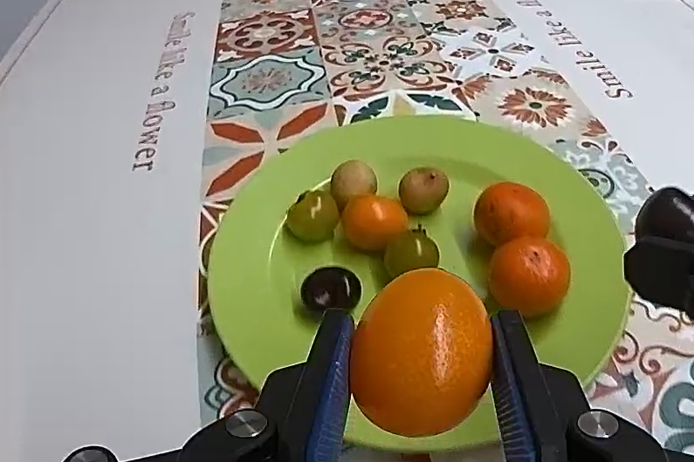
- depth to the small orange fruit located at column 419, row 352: 0.103 meters
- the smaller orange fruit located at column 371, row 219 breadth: 0.032 meters
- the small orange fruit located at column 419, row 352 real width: 0.029 meters
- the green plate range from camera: 0.265 meters
